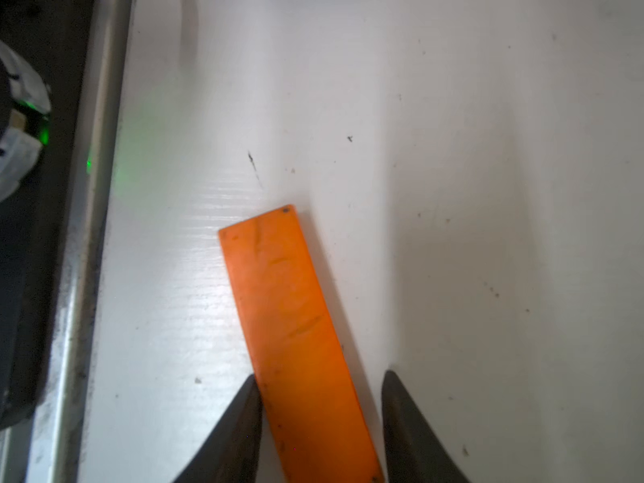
Work out how far the orange block at [290, 326] is from the camera's viewpoint. Answer in cm. Round it.
=> 8 cm
Quick one: depth of point [255, 284], in cm? Round it.
=> 9 cm
what is distance of point [576, 106] to the camera
Answer in cm. Round it.
=> 12 cm
Which is the far one, point [622, 99] or point [344, 331]?
=> Point [622, 99]
In this picture, how far from the camera is point [432, 337], in cm? Round it.
=> 10 cm
Say the depth of point [64, 192]. Answer in cm. Round it.
=> 10 cm
How far does the orange block at [290, 326] sit from point [477, 293], in cm? Round it.
=> 7 cm
